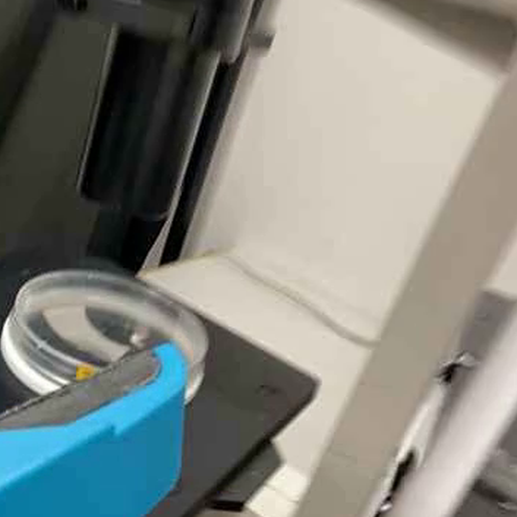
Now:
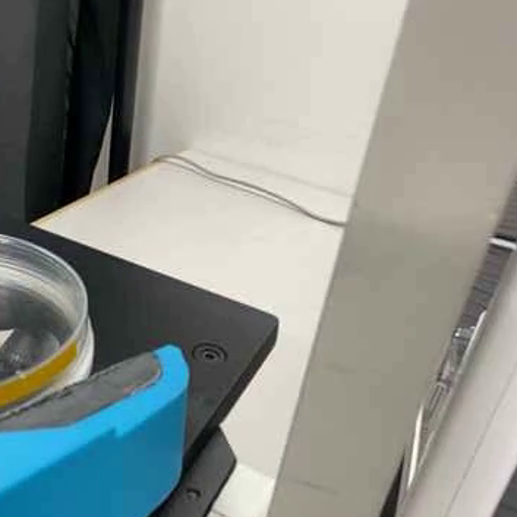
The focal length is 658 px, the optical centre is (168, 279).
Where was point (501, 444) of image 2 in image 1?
[461, 468]
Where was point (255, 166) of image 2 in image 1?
[294, 276]
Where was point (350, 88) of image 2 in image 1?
[388, 226]
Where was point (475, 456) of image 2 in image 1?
[443, 474]
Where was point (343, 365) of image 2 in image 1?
[375, 382]
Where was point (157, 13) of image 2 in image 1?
[233, 134]
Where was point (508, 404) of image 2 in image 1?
[468, 443]
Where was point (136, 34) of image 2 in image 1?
[213, 147]
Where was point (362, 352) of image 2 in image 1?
[387, 376]
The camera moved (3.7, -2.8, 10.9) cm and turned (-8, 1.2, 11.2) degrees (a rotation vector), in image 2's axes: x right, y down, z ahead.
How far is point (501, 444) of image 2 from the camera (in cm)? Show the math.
In image 1: (461, 468)
Lens distortion: small
Corrected for the turn = (461, 468) rotated by (8, -1.2, -11.2) degrees = (459, 315)
Disparity in y = 315 − 444 = -129 px
Pixels from centre = 315 − 279 = 36 px
Depth = (focal length × move down − pixels from centre × move ahead) / disparity = (658 × (-2.8) − 36 × 10.9) / (-129) = (-1842.4 − 392.4) / (-129) = -2234.8 / (-129) = 17.3 cm
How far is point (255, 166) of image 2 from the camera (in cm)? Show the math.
In image 1: (294, 276)
Lens distortion: small
Corrected for the turn = (294, 276) rotated by (8, -1.2, -11.2) degrees = (269, 161)
Disparity in x = 269 − 255 = 14 px
Pixels from centre = 269 − 168 = 101 px
Depth = (focal length × move right − pixels from centre × move ahead) / disparity = (658 × 3.7 − 101 × 10.9) / 14 = (2434.6 − 1100.9) / 14 = 1333.7 / 14 = 95.3 cm
